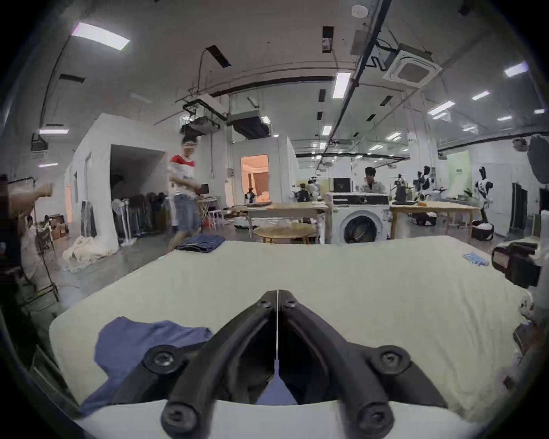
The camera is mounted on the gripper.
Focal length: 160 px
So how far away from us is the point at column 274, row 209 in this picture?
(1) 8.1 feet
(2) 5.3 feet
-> (2)
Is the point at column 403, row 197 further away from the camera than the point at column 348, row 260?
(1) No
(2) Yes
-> (2)
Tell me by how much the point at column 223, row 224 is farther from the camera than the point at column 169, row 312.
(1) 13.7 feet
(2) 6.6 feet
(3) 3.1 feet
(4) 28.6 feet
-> (1)
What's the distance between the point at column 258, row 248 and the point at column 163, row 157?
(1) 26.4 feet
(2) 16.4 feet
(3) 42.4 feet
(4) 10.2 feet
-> (2)
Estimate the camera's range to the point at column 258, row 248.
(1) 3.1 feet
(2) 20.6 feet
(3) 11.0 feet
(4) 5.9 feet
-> (1)
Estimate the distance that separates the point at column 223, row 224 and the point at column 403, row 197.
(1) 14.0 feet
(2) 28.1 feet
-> (1)
